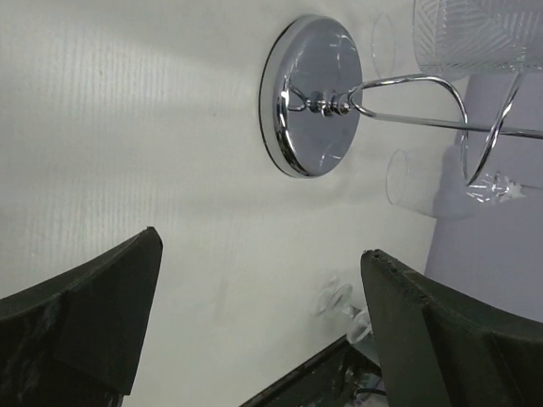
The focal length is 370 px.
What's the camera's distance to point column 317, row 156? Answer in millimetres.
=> Roughly 356 millimetres
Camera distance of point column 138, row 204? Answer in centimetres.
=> Roughly 24.1 centimetres
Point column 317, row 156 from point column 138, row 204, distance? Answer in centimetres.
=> Roughly 18.0 centimetres
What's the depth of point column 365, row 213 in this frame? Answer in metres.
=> Roughly 0.521 metres
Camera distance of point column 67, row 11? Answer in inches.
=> Roughly 7.3 inches
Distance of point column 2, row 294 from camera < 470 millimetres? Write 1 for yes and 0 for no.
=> 1
